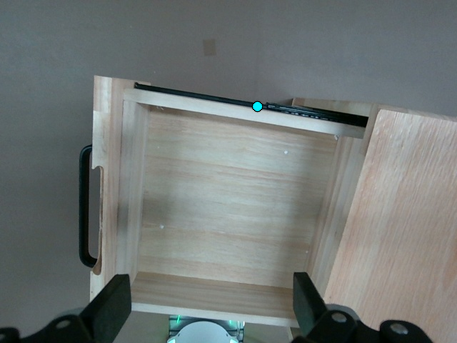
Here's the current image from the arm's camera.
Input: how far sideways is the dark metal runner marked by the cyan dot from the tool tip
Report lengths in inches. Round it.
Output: 2 in right, roughly.
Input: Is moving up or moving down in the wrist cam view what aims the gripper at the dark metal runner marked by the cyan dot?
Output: Up, in its own frame.
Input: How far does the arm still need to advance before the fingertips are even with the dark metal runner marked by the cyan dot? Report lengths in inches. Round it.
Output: That'd be 7 in.
